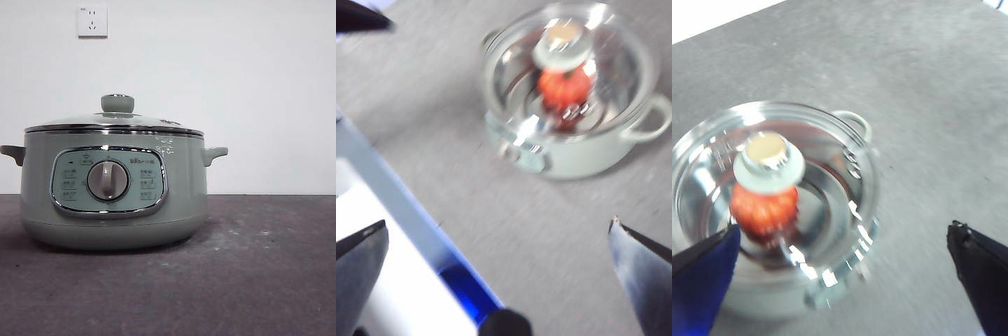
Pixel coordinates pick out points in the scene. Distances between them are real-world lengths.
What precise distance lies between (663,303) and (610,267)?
0.374 m

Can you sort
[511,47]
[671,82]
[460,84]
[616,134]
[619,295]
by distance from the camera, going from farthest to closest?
[460,84]
[671,82]
[511,47]
[619,295]
[616,134]

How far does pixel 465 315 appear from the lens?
0.449 m

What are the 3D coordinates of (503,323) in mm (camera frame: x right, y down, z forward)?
(0, 49, 100)

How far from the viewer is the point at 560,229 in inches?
18.86

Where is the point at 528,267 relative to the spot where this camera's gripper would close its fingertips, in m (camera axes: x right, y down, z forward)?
(0.038, 0.121, 0.329)

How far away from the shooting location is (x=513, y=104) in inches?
21.38

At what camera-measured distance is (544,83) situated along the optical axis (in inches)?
19.25

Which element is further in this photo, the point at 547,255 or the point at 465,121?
the point at 465,121

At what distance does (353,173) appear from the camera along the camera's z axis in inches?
23.15

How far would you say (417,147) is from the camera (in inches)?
23.30

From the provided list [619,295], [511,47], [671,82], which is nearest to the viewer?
[619,295]

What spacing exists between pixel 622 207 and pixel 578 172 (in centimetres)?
8.6

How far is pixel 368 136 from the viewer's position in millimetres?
623

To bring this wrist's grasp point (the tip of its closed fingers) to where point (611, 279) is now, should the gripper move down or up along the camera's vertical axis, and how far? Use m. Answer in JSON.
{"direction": "down", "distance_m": 0.128}

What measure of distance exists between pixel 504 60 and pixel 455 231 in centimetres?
28.5

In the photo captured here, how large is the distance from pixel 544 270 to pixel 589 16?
38.4 centimetres

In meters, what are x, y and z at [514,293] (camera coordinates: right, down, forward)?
(0.014, 0.179, 0.451)

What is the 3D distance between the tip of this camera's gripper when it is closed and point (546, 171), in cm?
34.6

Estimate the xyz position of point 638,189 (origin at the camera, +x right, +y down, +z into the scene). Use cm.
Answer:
(20.5, 3.4, 48.4)

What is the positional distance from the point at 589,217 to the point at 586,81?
0.676 feet

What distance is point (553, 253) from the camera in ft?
1.530

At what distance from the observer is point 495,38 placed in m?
0.496

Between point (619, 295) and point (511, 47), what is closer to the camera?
point (619, 295)

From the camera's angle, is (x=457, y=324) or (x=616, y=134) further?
(x=457, y=324)

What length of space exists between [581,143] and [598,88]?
7.30 inches

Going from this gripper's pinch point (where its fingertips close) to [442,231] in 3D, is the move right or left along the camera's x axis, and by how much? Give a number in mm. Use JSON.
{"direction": "left", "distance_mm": 98}
